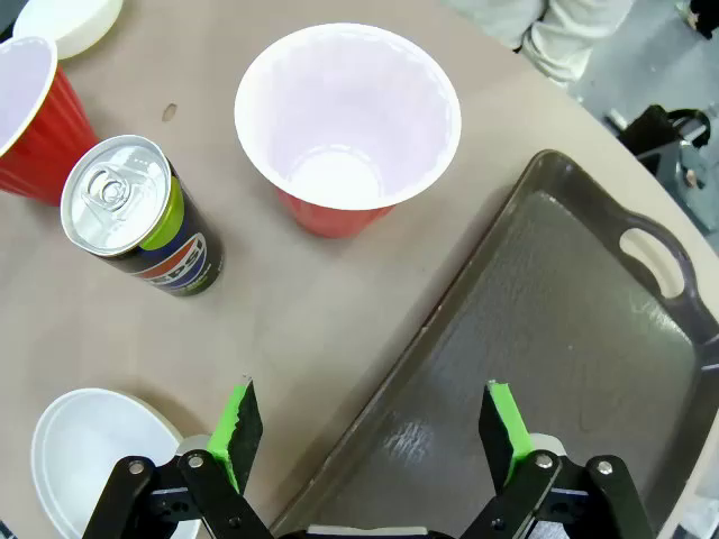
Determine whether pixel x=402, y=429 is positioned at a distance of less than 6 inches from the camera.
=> No.
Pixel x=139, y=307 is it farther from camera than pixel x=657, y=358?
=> No.
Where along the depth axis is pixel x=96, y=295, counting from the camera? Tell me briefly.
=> The picture puts pixel x=96, y=295 at a depth of 9.1 inches.
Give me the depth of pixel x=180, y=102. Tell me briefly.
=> The scene depth at pixel x=180, y=102 is 10.1 inches.
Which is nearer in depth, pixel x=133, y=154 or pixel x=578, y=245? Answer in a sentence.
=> In the depth comparison of pixel x=133, y=154 and pixel x=578, y=245, the closer one is pixel x=133, y=154.
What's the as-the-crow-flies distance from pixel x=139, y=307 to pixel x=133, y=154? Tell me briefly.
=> The straight-line distance between pixel x=139, y=307 and pixel x=133, y=154 is 5.1 inches.
